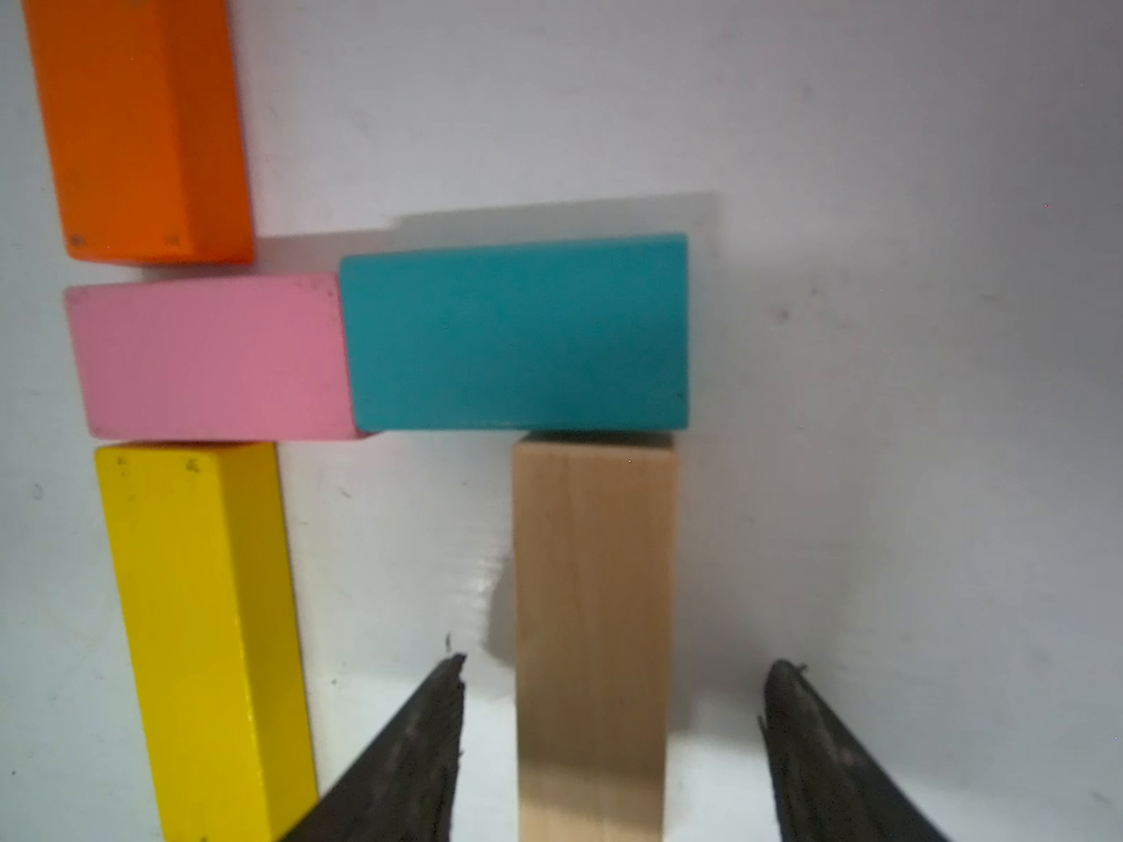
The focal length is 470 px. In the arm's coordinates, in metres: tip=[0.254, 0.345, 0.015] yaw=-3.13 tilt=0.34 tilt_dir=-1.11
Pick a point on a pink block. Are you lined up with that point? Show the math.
Pink block: at (216, 358)
Going straight down, the gripper lands at: (626, 692)
Error right in the picture ~ -0.076 m
Error up in the picture ~ 0.062 m
Picture right, in the arm's axes = (cos(yaw), sin(yaw)) = (cos(-3.13), sin(-3.13)) = (-1.000, -0.012)
Picture up, in the arm's axes = (-sin(yaw), cos(yaw)) = (0.012, -1.000)
Move = error right * picture right + error up * picture up = -0.076 * (-1.000, -0.012) + 0.062 * (0.012, -1.000) = (0.077, -0.061) m
Goal = tip + move = (0.254, 0.345) + (0.077, -0.061) = (0.331, 0.284) m
Distance to move = sqrt(0.077**2 + (-0.061)**2) = 0.098 m
Lined up (within 0.02 m)? 0.098 >= 0.02, so no
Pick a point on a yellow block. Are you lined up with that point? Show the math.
Yellow block: at (192, 501)
Going straight down, the gripper lands at: (626, 692)
Error right in the picture ~ -0.088 m
Error up in the picture ~ 0.035 m
Picture right, in the arm's axes = (cos(yaw), sin(yaw)) = (cos(-3.13), sin(-3.13)) = (-1.000, -0.012)
Picture up, in the arm's axes = (-sin(yaw), cos(yaw)) = (0.012, -1.000)
Move = error right * picture right + error up * picture up = -0.088 * (-1.000, -0.012) + 0.035 * (0.012, -1.000) = (0.088, -0.034) m
Goal = tip + move = (0.254, 0.345) + (0.088, -0.034) = (0.342, 0.311) m
Distance to move = sqrt(0.088**2 + (-0.034)**2) = 0.094 m
Lined up (within 0.02 m)? 0.094 >= 0.02, so no
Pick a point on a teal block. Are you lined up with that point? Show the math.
Teal block: at (534, 335)
Going straight down, the gripper lands at: (626, 692)
Error right in the picture ~ -0.015 m
Error up in the picture ~ 0.066 m
Picture right, in the arm's axes = (cos(yaw), sin(yaw)) = (cos(-3.13), sin(-3.13)) = (-1.000, -0.012)
Picture up, in the arm's axes = (-sin(yaw), cos(yaw)) = (0.012, -1.000)
Move = error right * picture right + error up * picture up = -0.015 * (-1.000, -0.012) + 0.066 * (0.012, -1.000) = (0.016, -0.066) m
Goal = tip + move = (0.254, 0.345) + (0.016, -0.066) = (0.270, 0.279) m
Distance to move = sqrt(0.016**2 + (-0.066)**2) = 0.068 m
Lined up (within 0.02 m)? 0.068 >= 0.02, so no
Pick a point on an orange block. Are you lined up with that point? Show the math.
Orange block: at (132, 62)
Going straight down, the gripper lands at: (626, 692)
Error right in the picture ~ -0.085 m
Error up in the picture ~ 0.109 m
Picture right, in the arm's axes = (cos(yaw), sin(yaw)) = (cos(-3.13), sin(-3.13)) = (-1.000, -0.012)
Picture up, in the arm's axes = (-sin(yaw), cos(yaw)) = (0.012, -1.000)
Move = error right * picture right + error up * picture up = -0.085 * (-1.000, -0.012) + 0.109 * (0.012, -1.000) = (0.086, -0.108) m
Goal = tip + move = (0.254, 0.345) + (0.086, -0.108) = (0.340, 0.237) m
Distance to move = sqrt(0.086**2 + (-0.108)**2) = 0.138 m
Lined up (within 0.02 m)? 0.138 >= 0.02, so no
